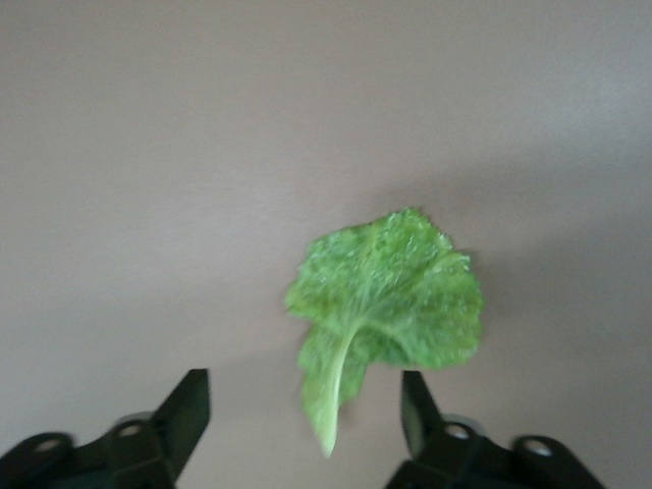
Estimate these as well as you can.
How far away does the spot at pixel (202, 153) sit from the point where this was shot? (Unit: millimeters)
It's about 286 millimeters away.

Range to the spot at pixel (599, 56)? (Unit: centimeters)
Roughly 25 centimeters.

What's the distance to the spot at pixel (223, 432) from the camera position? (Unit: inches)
The spot at pixel (223, 432) sits about 12 inches away.

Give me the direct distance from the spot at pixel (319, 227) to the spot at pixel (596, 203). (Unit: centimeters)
Close to 18 centimeters.

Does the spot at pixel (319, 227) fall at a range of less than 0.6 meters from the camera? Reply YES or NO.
YES

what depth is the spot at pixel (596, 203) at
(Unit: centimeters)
26 centimeters or so.

